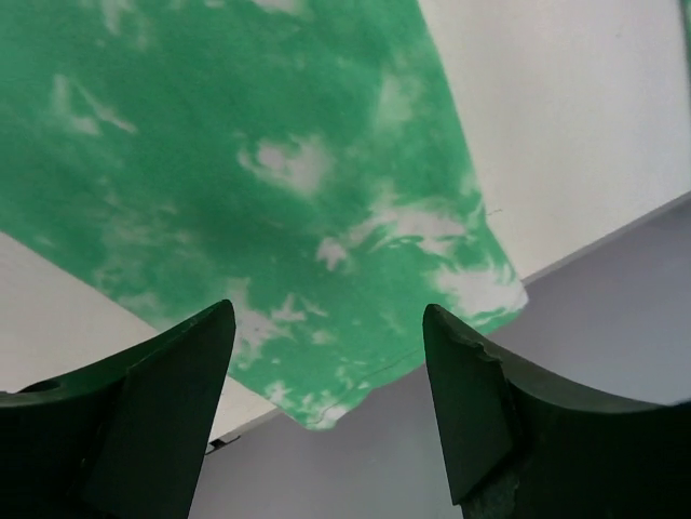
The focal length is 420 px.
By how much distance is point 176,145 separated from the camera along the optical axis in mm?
141

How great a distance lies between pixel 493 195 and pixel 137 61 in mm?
147

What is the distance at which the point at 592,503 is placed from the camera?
0.056 metres

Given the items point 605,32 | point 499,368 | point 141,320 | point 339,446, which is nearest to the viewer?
point 499,368

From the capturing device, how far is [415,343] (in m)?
0.233

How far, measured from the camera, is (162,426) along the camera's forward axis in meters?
0.089

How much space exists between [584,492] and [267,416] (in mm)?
221

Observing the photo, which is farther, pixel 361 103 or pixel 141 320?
pixel 141 320

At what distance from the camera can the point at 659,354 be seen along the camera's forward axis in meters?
0.213

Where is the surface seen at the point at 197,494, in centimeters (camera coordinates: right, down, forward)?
(-10.1, 15.6, 28.5)

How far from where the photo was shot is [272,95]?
0.140 meters

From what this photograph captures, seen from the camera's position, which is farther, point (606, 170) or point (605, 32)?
point (606, 170)

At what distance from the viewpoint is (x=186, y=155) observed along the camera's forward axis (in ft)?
0.471

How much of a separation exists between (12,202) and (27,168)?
1.5 centimetres

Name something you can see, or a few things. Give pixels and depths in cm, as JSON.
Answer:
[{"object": "leg hem", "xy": [341, 398], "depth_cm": 24.3}]

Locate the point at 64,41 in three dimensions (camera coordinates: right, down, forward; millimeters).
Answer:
(-79, -63, 117)

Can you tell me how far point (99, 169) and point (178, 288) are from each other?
0.057 m

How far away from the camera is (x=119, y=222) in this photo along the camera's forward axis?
6.05 inches
